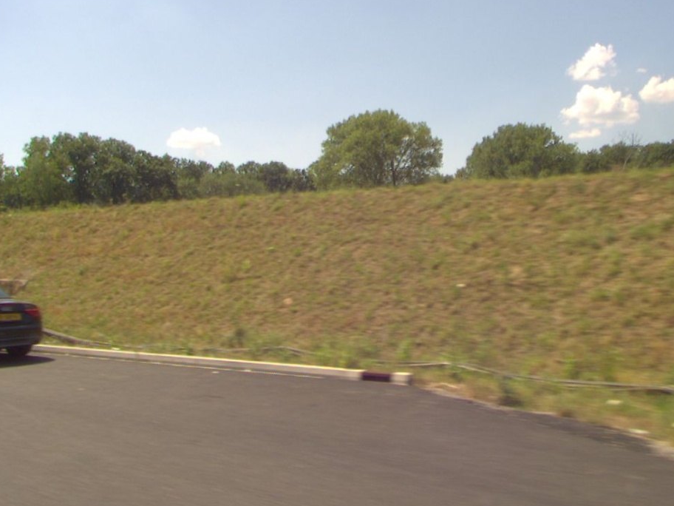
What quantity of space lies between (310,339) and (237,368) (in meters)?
1.57

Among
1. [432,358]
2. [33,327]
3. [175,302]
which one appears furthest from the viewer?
[175,302]

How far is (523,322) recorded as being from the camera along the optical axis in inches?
435

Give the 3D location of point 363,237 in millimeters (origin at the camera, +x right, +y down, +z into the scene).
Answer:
(551, -304, 15144)

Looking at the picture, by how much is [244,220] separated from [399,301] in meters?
6.52

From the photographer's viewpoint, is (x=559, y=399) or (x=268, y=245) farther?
(x=268, y=245)

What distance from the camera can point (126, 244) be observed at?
19721 mm

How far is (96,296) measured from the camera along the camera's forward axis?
1751 cm

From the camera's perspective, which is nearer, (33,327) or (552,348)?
(552,348)

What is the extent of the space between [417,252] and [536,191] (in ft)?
9.25

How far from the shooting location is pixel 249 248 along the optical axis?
16.7 meters

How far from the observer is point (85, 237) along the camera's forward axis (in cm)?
2115

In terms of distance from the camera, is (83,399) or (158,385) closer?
(83,399)

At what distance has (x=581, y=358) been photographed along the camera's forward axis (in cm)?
977

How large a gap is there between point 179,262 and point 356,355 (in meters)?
7.84

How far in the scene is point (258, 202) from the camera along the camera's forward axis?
18612 mm

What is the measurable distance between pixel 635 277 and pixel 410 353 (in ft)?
11.7

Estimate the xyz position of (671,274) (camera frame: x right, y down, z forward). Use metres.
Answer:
(4.94, 0.31, 10.56)

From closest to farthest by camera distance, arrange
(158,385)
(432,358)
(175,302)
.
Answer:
(158,385), (432,358), (175,302)

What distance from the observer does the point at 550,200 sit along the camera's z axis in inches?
547

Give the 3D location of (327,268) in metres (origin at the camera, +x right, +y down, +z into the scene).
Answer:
(-0.18, 0.30, 14.70)

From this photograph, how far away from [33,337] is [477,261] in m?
7.90

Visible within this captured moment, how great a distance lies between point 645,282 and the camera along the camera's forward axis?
10.7 m
